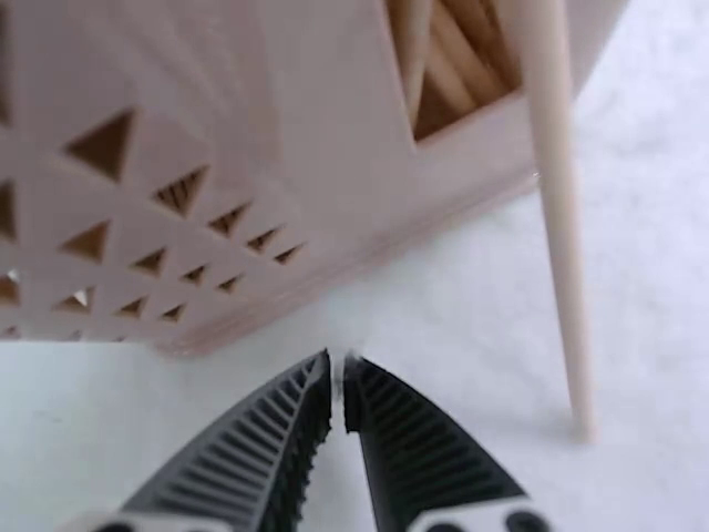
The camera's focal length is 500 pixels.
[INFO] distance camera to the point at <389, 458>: 93 millimetres
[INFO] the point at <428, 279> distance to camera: 163 millimetres
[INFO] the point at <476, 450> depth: 91 millimetres
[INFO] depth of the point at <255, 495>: 83 millimetres
